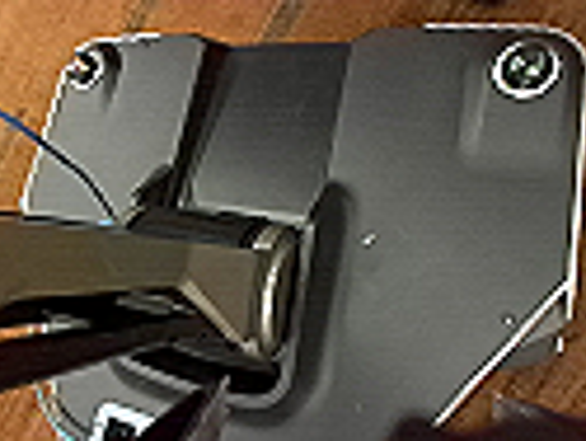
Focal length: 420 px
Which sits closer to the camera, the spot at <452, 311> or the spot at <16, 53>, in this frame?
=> The spot at <452, 311>.
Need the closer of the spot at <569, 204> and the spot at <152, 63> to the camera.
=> The spot at <569, 204>.
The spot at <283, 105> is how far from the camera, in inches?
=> Approximately 20.4 inches.
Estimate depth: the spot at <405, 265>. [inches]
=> Approximately 15.8 inches.
